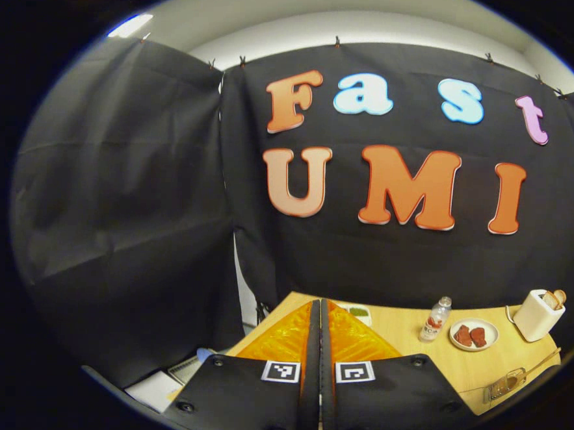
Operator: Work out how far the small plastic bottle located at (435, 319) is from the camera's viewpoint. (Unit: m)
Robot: 0.398 m
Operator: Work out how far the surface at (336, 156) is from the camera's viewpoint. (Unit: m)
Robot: 0.754 m
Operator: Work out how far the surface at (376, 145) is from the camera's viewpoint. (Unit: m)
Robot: 0.659 m
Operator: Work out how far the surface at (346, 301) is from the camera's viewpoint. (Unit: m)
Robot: 0.865 m
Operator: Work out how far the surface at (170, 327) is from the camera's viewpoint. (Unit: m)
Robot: 0.744 m
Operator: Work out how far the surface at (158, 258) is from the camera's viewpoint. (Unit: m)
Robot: 0.686 m
